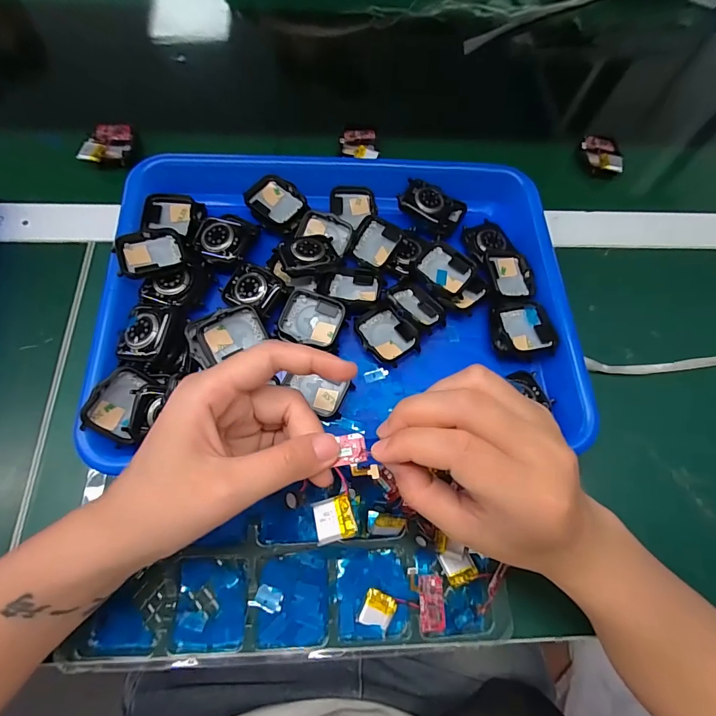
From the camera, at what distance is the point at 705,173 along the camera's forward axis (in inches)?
28.55

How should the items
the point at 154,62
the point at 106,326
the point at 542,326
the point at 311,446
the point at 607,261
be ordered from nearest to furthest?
the point at 311,446 < the point at 106,326 < the point at 542,326 < the point at 607,261 < the point at 154,62

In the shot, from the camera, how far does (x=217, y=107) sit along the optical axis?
1778 mm

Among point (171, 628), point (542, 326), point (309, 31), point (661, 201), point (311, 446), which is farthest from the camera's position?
point (661, 201)

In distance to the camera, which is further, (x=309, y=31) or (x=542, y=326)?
(x=309, y=31)

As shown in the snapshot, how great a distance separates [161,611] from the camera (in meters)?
0.246

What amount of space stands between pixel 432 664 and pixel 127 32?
2.041 metres

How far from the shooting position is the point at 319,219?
319 mm

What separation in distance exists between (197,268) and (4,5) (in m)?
1.368

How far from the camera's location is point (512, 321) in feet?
0.980

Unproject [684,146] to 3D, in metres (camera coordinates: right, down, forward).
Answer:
(0.613, -0.396, 0.753)

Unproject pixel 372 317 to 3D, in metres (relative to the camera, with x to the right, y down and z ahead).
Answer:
(0.010, -0.030, 0.298)

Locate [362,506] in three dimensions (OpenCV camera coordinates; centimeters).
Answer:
(0.3, 9.7, 26.3)

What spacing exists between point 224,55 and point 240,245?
74.03 inches

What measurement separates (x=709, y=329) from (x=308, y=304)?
364 millimetres

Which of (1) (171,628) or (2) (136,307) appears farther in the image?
(2) (136,307)

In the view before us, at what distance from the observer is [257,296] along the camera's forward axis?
0.938 feet

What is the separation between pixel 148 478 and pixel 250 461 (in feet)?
0.140

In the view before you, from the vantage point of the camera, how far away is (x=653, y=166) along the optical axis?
0.803 m

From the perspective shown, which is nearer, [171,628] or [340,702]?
[171,628]

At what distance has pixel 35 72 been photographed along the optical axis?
3.858ft

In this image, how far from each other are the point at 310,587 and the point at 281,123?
2133mm

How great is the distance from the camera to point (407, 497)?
18.8cm
